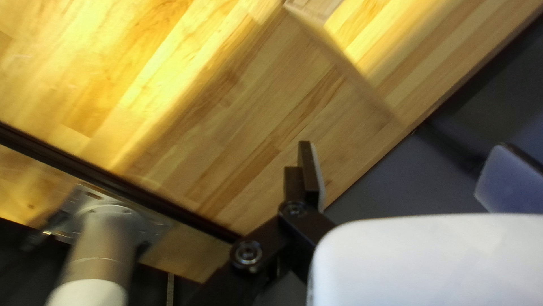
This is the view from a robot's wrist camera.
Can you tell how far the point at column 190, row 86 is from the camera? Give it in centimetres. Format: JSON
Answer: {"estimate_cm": 47.0}
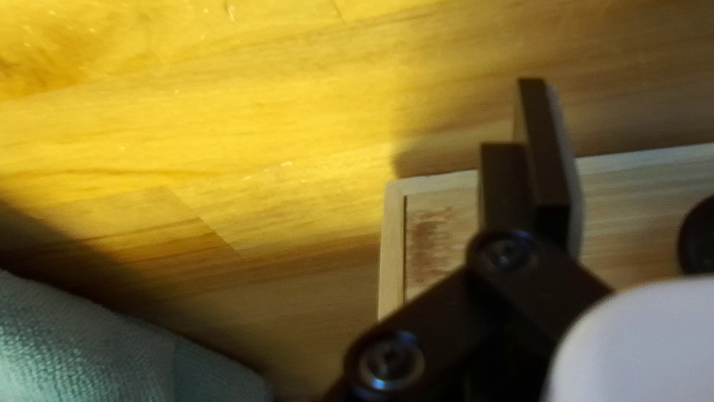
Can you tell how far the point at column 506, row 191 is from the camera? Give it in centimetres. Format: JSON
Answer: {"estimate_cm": 11.9}
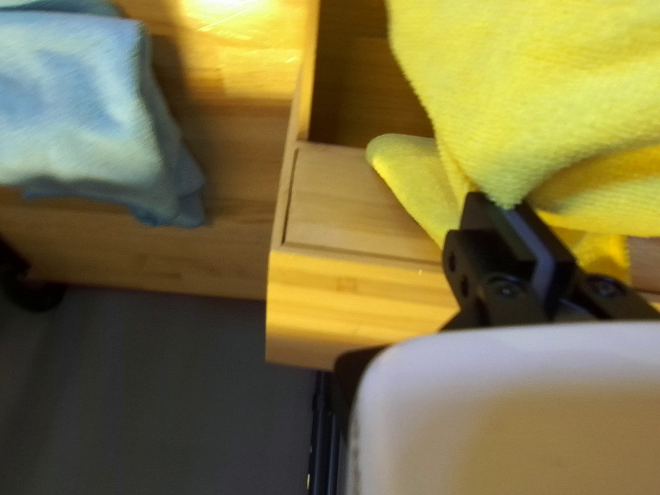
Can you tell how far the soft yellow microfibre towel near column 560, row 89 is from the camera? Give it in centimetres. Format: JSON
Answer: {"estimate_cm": 12.3}
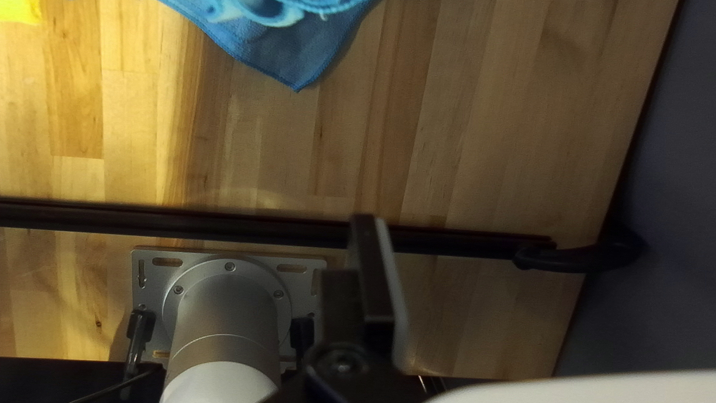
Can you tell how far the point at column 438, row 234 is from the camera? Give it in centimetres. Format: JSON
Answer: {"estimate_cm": 62.8}
